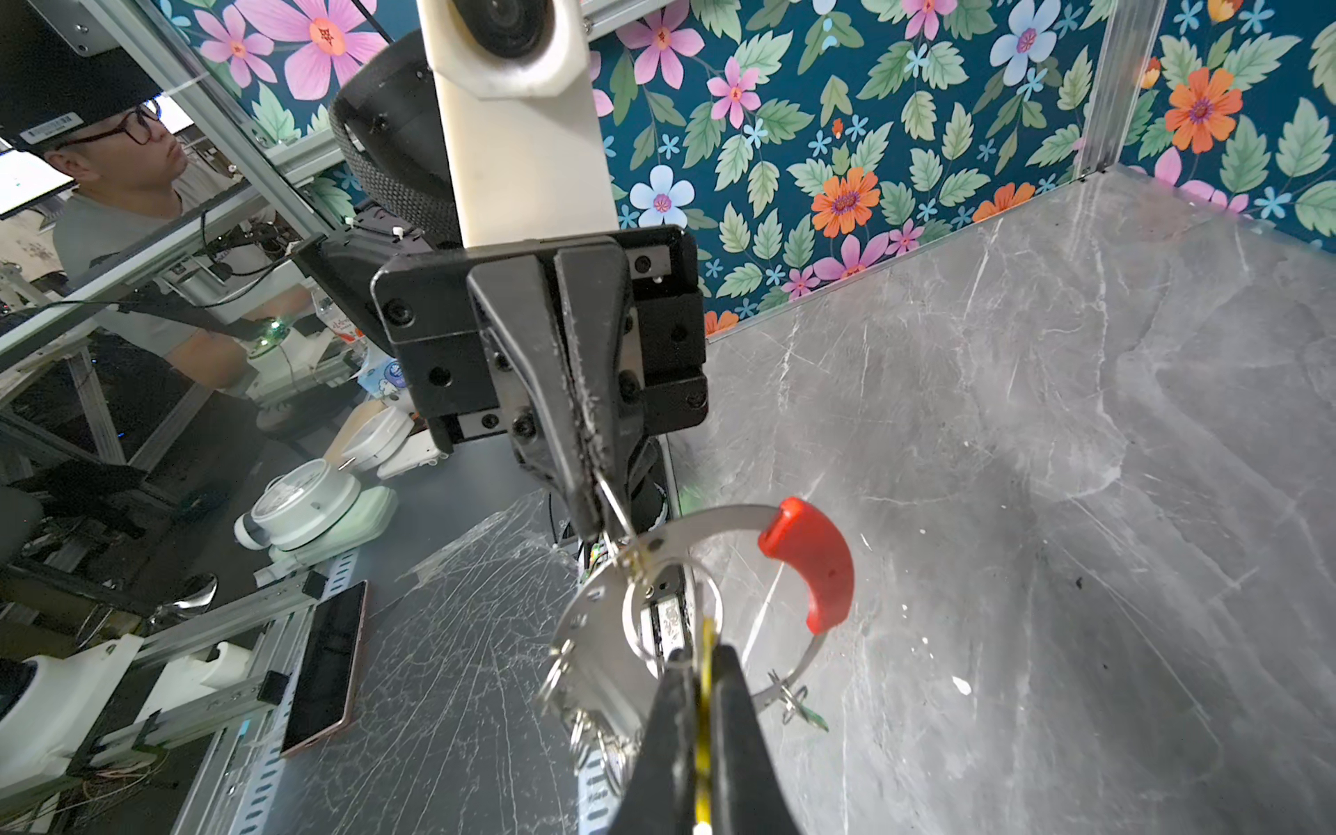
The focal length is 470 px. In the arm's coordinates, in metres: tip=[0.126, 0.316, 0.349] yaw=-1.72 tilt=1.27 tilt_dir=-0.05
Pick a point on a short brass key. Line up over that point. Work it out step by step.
Short brass key: pixel (703, 687)
Where the gripper would land: (848, 832)
Gap right in the picture ~ 0.007 m (as if seen from straight overhead; perspective puts the point's pixel left of the landing spot)
Gap up in the picture ~ -0.008 m (as if seen from straight overhead; perspective puts the point's pixel above the landing spot)
Picture right, in the arm's axes = (cos(yaw), sin(yaw)) = (cos(-1.72), sin(-1.72)) = (-0.149, -0.989)
Picture up, in the arm's axes = (-sin(yaw), cos(yaw)) = (0.989, -0.149)
Move = gap right * picture right + gap up * picture up = 0.007 * (-0.149, -0.989) + (-0.008) * (0.989, -0.149) = (-0.009, -0.006) m
Goal = tip + move = (0.126, 0.316) + (-0.009, -0.006) = (0.117, 0.310) m
Distance to move = sqrt((-0.009)**2 + (-0.006)**2) = 0.011 m
Lined up before the move (within 0.02 m)? 0.011 < 0.02, so yes
